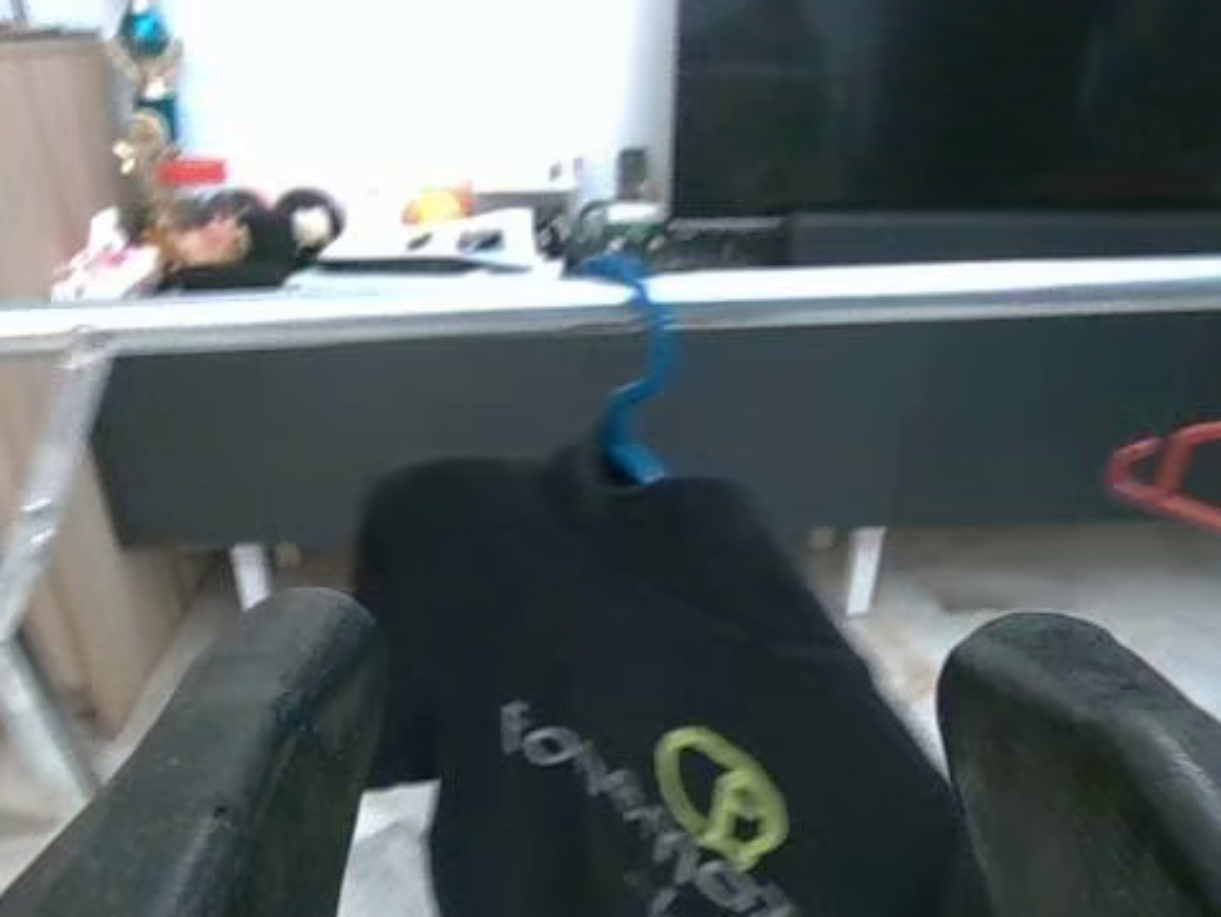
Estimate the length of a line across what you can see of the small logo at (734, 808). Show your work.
Real span ≈ 6.4 cm
Edge pixels: (664, 738), (776, 850)
Span in pixels = √((776 − 664)² + (850 − 738)²) = 158 px
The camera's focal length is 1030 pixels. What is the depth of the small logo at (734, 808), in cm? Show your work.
Distance from the camera = focal length × real span ÷ span in pixels = 1030 × 6.4 ÷ 158 = 41.7 cm
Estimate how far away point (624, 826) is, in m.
0.48
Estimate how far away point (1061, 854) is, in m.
0.08
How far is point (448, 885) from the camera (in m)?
0.65
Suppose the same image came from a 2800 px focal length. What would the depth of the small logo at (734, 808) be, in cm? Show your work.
Distance from the camera = focal length × real span ÷ span in pixels = 2800 × 6.4 ÷ 158 = 113.4 cm
